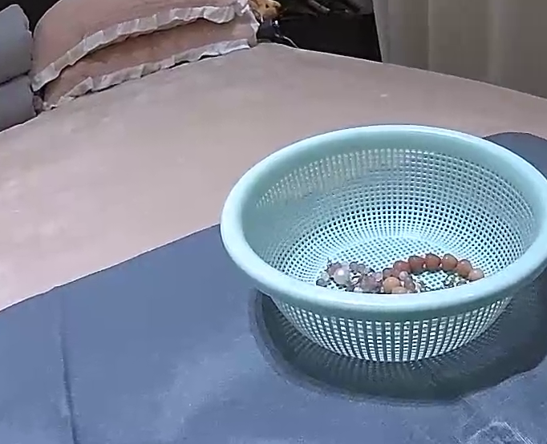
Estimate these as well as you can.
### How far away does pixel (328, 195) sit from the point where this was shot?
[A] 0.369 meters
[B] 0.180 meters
A

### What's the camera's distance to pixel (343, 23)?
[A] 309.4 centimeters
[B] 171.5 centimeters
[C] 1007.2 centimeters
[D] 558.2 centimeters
B

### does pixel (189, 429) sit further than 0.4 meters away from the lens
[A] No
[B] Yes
A

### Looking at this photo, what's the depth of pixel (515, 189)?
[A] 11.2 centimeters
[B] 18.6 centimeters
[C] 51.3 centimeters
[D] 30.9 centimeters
D

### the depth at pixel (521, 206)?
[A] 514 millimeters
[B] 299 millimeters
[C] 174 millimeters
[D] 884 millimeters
B

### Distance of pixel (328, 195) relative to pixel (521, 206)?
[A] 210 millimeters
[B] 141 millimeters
B

